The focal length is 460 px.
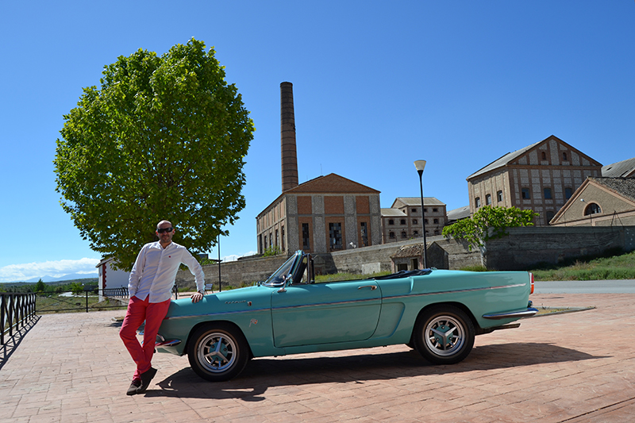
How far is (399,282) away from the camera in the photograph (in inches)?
212

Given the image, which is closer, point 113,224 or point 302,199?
point 113,224

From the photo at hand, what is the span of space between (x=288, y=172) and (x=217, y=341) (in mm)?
54984

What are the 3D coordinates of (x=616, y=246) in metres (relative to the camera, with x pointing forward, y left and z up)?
(32.97, -21.24, -2.48)

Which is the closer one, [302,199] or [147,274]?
[147,274]

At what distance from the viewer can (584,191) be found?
44.4 meters

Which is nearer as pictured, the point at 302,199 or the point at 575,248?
the point at 575,248

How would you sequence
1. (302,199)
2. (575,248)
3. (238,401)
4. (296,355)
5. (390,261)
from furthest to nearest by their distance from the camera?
(302,199) → (390,261) → (575,248) → (296,355) → (238,401)

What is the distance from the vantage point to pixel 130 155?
14.0 m

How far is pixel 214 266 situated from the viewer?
171ft

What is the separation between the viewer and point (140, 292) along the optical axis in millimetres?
5020

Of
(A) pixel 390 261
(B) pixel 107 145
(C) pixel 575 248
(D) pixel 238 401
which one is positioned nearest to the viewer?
(D) pixel 238 401

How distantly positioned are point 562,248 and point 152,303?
33197 mm

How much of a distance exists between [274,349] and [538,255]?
31.3m

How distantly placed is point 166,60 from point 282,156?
45261 millimetres

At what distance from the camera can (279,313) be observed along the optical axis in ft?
16.8

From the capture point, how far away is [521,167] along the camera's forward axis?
59.3 meters

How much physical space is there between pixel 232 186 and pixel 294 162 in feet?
147

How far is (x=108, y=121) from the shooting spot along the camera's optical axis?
14336 mm

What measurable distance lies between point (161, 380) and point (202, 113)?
33.2 ft

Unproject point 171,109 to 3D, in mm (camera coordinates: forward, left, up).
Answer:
(13719, 4330, 3028)

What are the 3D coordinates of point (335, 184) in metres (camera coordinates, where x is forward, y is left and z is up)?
(58.72, -2.26, 3.42)

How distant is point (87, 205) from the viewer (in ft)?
45.4
